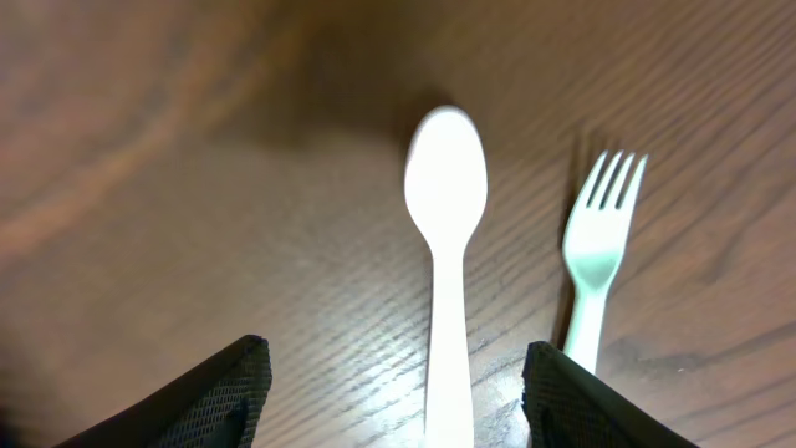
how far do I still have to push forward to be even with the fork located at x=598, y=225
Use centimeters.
8cm
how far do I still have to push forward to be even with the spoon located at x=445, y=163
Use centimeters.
9cm
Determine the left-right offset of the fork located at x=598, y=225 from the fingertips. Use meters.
0.09m to the right
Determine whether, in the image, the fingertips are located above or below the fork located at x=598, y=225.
below
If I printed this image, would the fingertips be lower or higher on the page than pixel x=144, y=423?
higher
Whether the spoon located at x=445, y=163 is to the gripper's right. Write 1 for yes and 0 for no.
1
